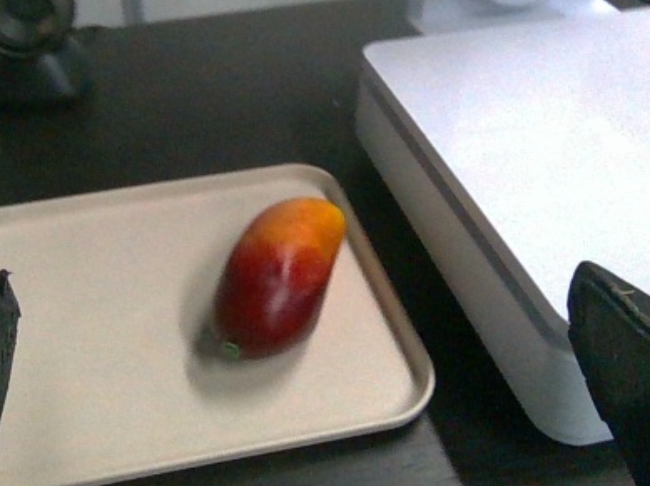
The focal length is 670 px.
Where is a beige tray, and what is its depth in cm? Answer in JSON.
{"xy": [104, 343], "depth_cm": 39.5}
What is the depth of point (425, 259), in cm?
43.3
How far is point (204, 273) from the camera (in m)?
0.435
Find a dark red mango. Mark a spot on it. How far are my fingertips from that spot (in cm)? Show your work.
Where the fingertips would meet: at (286, 306), depth ≈ 10.0 cm
Dark red mango: at (279, 271), depth ≈ 36.1 cm
Ahead = object depth − fingertip depth = 36.1 − 10.0 = 26.1 cm
Right of the fingertips ≈ 1.9 cm
Down from the fingertips ≈ 4.0 cm
Straight-line distance = √(ahead² + right² + down²) = √(26.1² + 1.9² + 4.0²) = 26.5 cm
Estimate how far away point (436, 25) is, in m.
0.587
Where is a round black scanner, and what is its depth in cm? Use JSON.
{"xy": [25, 24], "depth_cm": 58.9}
